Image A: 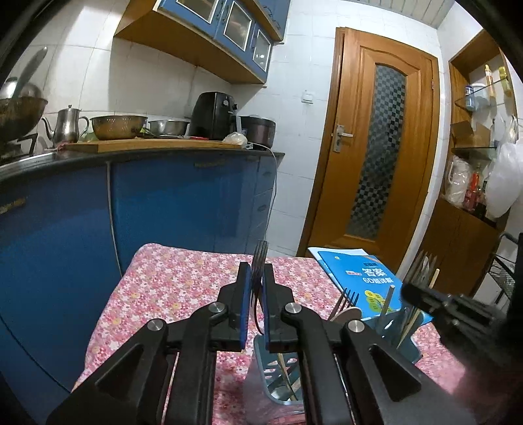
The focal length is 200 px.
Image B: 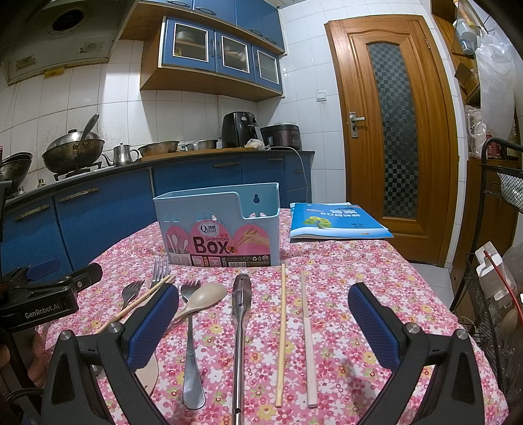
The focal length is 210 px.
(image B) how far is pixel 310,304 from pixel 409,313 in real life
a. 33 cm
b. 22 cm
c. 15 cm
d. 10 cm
d.
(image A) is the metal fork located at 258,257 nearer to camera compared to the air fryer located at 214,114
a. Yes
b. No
a.
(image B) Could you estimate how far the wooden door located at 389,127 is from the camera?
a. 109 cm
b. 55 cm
a.
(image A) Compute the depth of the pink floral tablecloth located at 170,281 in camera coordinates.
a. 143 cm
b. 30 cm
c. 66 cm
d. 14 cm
b.
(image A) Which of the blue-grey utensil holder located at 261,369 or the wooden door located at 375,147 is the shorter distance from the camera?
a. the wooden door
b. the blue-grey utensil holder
b.
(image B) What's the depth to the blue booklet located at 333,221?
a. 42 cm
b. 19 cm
a.
